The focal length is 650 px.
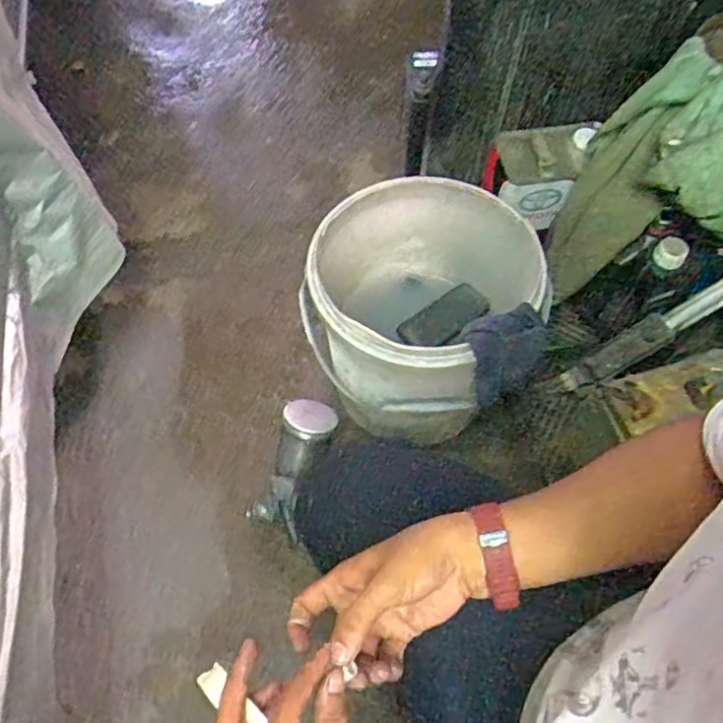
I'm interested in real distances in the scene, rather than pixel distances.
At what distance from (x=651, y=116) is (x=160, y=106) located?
3.369 ft

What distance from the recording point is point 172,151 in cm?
124.3

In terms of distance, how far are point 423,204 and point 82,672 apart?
0.747 metres

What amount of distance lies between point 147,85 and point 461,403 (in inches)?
41.29

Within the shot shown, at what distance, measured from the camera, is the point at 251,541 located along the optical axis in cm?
92.8

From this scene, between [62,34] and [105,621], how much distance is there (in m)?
1.172

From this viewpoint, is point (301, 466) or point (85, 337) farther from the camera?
point (85, 337)

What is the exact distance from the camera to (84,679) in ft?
2.680

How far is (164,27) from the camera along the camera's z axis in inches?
56.61

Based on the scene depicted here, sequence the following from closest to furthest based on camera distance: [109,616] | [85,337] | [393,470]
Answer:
[109,616]
[393,470]
[85,337]

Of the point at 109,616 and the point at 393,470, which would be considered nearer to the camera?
the point at 109,616

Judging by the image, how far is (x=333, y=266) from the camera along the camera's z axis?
0.988 meters

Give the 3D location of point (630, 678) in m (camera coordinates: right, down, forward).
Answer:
(0.155, 0.182, 0.372)

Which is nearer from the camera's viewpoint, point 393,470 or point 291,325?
point 393,470

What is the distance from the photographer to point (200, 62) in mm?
1419

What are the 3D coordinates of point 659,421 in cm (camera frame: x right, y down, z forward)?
(34.6, 6.9, 75.1)

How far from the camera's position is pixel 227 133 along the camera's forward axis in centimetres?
133.1

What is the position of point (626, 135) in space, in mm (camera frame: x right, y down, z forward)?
(341, -291, 831)

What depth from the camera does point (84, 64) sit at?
4.461 feet

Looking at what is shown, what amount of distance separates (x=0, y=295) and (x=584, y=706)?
77.3 centimetres

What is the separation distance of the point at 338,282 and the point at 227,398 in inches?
10.15

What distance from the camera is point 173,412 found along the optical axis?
100.1cm

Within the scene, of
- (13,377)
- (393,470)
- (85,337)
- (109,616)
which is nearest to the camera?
(13,377)
